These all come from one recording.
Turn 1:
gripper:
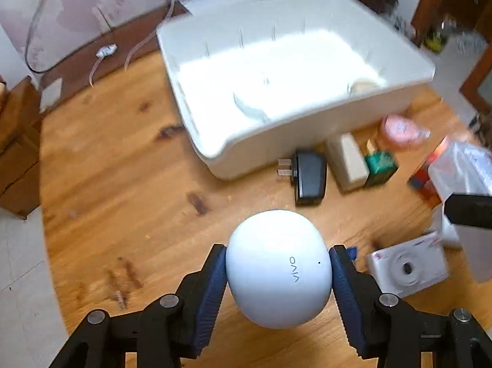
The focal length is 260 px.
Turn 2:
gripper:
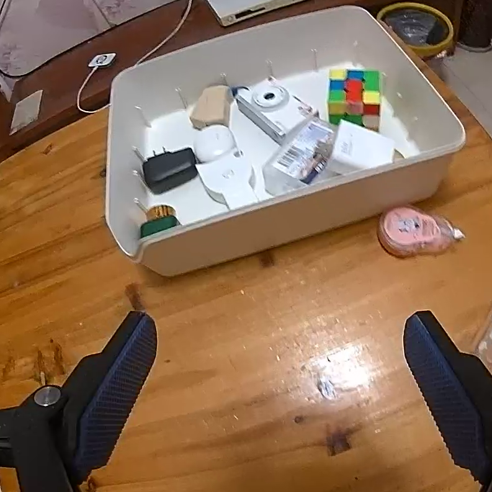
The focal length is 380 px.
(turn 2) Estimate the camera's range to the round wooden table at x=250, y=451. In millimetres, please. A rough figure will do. 263
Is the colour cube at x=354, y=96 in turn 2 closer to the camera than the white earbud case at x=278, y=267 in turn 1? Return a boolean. False
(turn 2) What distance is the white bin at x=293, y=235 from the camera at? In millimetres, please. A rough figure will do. 336
